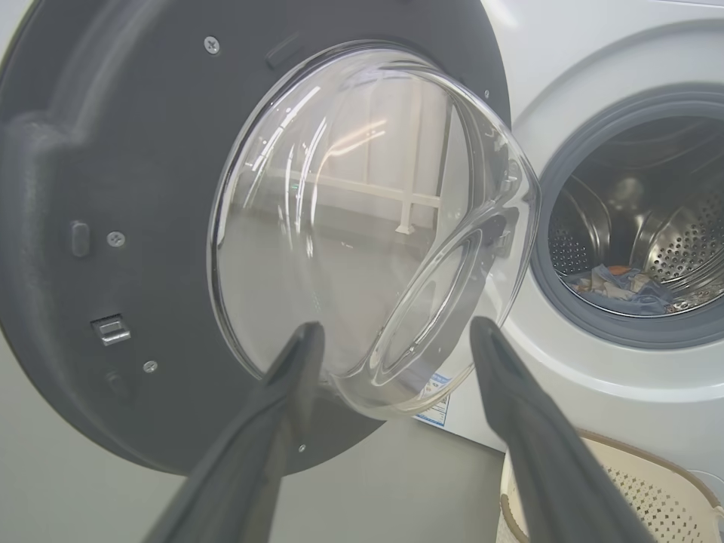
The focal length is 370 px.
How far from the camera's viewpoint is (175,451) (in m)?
0.248

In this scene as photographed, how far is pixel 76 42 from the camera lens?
0.167 meters

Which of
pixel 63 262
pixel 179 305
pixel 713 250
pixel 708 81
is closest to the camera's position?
pixel 63 262

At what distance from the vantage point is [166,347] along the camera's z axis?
221 mm

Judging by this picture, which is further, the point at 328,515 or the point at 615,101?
the point at 328,515

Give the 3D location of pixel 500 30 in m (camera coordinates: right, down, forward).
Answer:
(0.168, -0.294, 0.434)

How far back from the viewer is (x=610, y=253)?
0.755m

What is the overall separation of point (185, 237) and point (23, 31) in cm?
10.2

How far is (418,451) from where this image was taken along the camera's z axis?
2.188ft

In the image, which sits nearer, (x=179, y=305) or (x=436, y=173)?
(x=179, y=305)

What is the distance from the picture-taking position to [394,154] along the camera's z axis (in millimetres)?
276

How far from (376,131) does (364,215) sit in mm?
59

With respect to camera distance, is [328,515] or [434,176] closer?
[434,176]

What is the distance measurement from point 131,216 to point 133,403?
108 millimetres

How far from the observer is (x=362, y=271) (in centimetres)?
27.6

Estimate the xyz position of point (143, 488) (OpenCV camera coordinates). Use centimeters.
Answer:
(-33.3, 33.2, 57.4)

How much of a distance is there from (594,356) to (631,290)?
0.182m

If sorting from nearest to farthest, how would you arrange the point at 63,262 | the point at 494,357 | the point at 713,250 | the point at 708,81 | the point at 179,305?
the point at 494,357 → the point at 63,262 → the point at 179,305 → the point at 708,81 → the point at 713,250

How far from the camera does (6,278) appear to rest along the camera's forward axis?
0.167 metres

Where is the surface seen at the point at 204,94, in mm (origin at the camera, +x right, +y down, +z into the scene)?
(-78, -89, 197)

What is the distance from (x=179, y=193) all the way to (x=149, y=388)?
0.371 feet

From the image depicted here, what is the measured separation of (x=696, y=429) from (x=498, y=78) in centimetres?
55.9

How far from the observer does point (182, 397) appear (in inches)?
9.35
